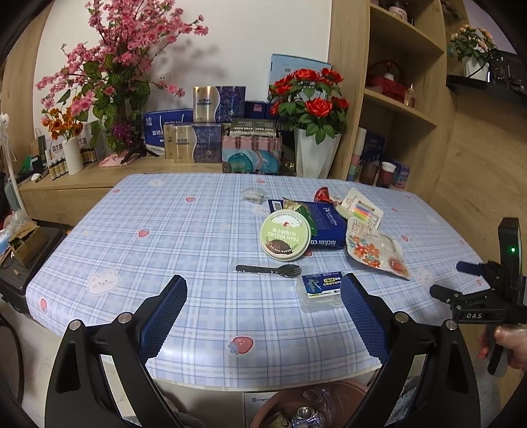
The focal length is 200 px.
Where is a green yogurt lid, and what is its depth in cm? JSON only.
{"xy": [284, 232], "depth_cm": 33.4}
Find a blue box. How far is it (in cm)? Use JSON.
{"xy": [154, 119], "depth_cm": 77.8}
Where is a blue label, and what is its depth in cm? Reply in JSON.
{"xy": [319, 284], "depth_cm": 26.9}
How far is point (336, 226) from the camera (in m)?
0.369
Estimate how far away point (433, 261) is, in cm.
35.5
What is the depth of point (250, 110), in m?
0.784
